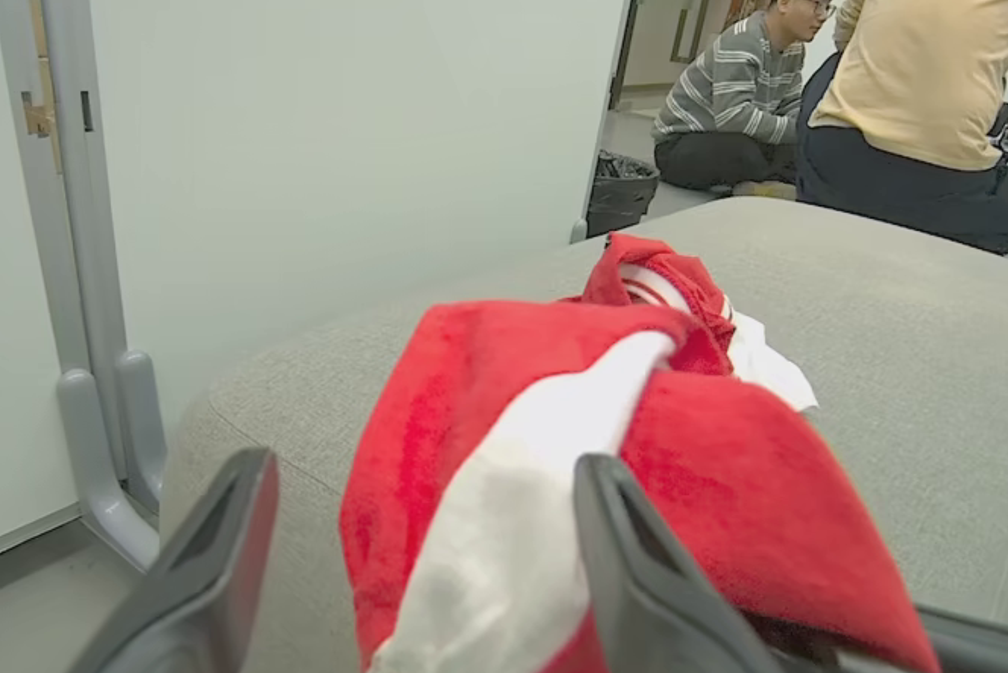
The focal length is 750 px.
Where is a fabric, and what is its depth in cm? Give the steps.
Position in the image: (737, 91)
Edges: (726, 130), (732, 26)
Size in pixels = √((732 - 726)² + (130 - 26)²) = 104 px
Actual size ≈ 32.7 cm
Depth = focal length · actual size / size in pixels = 750 · 32.7 / 104 = 235.8 cm
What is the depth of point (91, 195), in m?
0.694
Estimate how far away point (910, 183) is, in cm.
171.6
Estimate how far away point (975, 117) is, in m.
1.625
